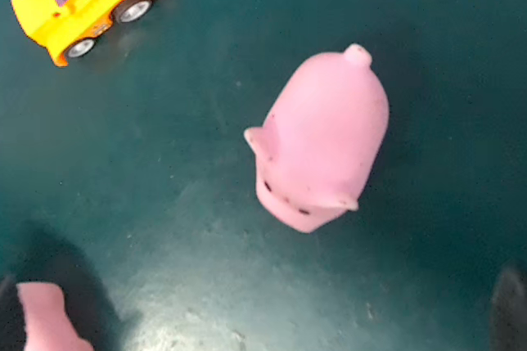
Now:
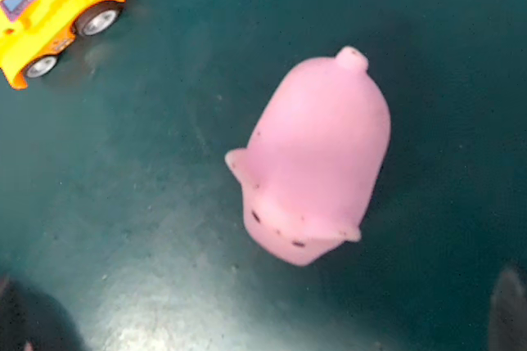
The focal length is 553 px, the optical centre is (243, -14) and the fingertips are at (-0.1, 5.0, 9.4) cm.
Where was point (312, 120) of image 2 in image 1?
[321, 107]
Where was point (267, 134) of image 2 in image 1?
[280, 117]
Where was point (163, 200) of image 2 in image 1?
[184, 171]
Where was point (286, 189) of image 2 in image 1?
[295, 164]
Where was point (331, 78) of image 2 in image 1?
[338, 71]
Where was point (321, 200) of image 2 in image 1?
[325, 174]
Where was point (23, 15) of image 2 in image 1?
[70, 1]
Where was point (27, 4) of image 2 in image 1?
out of view
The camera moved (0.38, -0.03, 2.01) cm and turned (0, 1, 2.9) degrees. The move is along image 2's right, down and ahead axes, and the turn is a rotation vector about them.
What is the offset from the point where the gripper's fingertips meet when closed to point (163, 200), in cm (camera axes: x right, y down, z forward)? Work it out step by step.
In image 1: (184, 171)
Lens distortion: small
With the camera's turn undone = (184, 171) rotated by (0, -1, -2.9) degrees = (184, 174)
Disparity in y = 174 - 200 = -26 px
Pixels from centre = 174 - (-14) = 188 px
Depth = (focal length × move down - pixels from centre × move ahead) / disparity = (553 × (-0.03) - 188 × 2.01) / (-26) = (-16.59 - 377.88) / (-26) = -394.47 / (-26) = 15.2 cm
Right of the camera ≈ -2.2 cm
Down from the camera ≈ 5.5 cm
From the fingertips = (right, down, depth) - fingertips = (-2.2, 5.5, 15.2) - (-0.1, 5.0, 9.4) = (-2.1, 0.5, 5.8) cm
Between the fingers? no
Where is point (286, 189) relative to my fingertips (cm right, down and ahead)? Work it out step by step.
In image 1: (295, 164)
Lens distortion: small
With the camera's turn undone = (295, 164) rotated by (0, -1, -2.9) degrees = (294, 161)
Disparity in y = 161 - 189 = -28 px
Pixels from centre = 161 - (-14) = 175 px
Depth = (focal length × move down - pixels from centre × move ahead) / disparity = (553 × (-0.03) - 175 × 2.01) / (-28) = (-16.59 - 351.75) / (-28) = -368.34 / (-28) = 13.2 cm
Right of the camera ≈ 1.0 cm
Down from the camera ≈ 4.5 cm
From the fingertips = (right, down, depth) - fingertips = (1.0, 4.5, 13.2) - (-0.1, 5.0, 9.4) = (1.1, -0.5, 3.8) cm
Between the fingers? no
